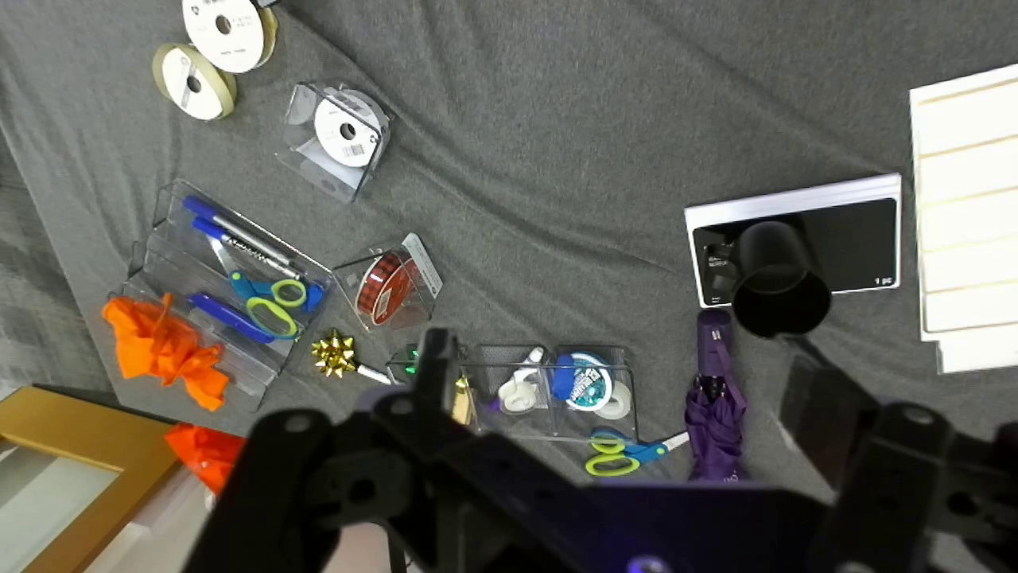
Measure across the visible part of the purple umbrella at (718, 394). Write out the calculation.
Real size ≈ 6.6 cm
Endpoints: (687, 395), (741, 394)
Size in the image = sqrt((741 - 687)^2 + (395 - 394)^2) = 54 px
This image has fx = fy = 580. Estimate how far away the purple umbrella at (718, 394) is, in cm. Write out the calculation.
Distance = focal length * real size / size in the image = 580 * 6.6 / 54 = 70.9 cm
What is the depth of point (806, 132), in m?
0.568
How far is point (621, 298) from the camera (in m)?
0.720
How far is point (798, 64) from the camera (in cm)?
54.0
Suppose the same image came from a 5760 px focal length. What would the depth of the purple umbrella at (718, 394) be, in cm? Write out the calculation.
Distance = focal length * real size / size in the image = 5760 * 6.6 / 54 = 704.0 cm
